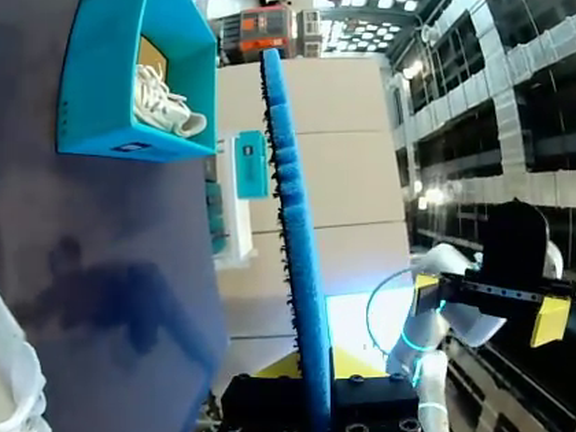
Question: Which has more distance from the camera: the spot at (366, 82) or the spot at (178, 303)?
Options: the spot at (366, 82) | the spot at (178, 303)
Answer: the spot at (366, 82)

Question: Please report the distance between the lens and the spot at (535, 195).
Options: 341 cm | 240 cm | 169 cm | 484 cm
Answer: 341 cm

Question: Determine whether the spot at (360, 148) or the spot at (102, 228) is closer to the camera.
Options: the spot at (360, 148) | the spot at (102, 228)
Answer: the spot at (102, 228)

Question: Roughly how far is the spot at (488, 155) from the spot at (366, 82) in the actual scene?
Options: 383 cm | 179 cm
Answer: 383 cm

